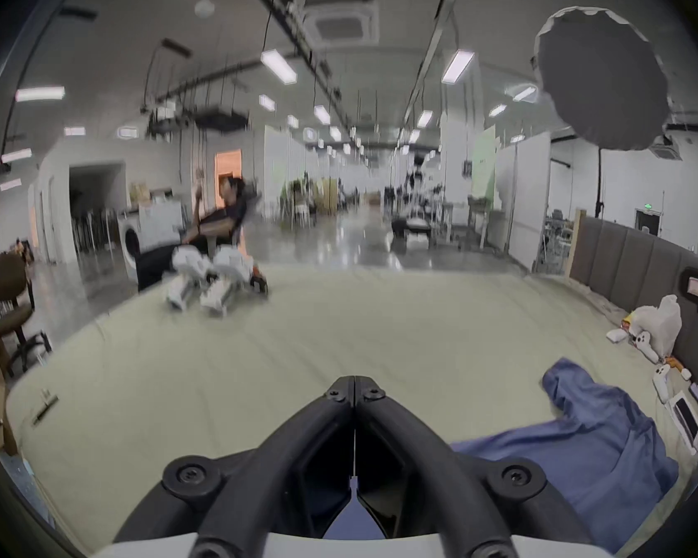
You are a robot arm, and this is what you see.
Seen from the camera, pixel (x=331, y=233) lies at a depth of 15.5 feet.
Seen from the camera, pixel (x=521, y=272) lies at a depth of 8.0 feet.
Seen from the camera, pixel (x=512, y=124) lies at a depth of 15.4 feet.
Seen from the camera, pixel (x=168, y=329) lies at a depth of 1.7 feet.
Seen from the camera, pixel (x=311, y=169) lies at a depth of 21.4 feet.
Seen from the camera, pixel (x=170, y=190) lies at a depth of 17.7 feet.
The photo places pixel (x=164, y=231) at a depth of 6.1 feet.
